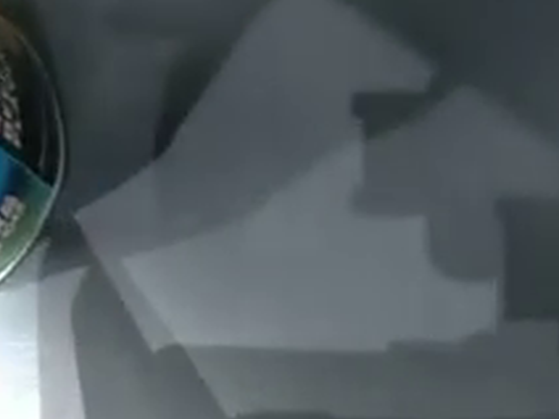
The z-distance from the camera to the spot at <112, 38> is 19.4 centimeters.
The camera sees the spot at <299, 143> at a depth of 18.9 centimeters.
In camera coordinates, the spot at <291, 346> has a depth of 17.7 centimeters.
Taking depth into account, the spot at <212, 159> and the spot at <291, 346> are 4.4 centimeters apart.
The spot at <333, 409> appears at a camera distance of 17.4 centimeters.
The distance from the camera to the spot at <212, 159> is 18.8 centimeters.
As the crow flies, the spot at <415, 293> to the spot at <299, 143> is 4.0 centimeters.
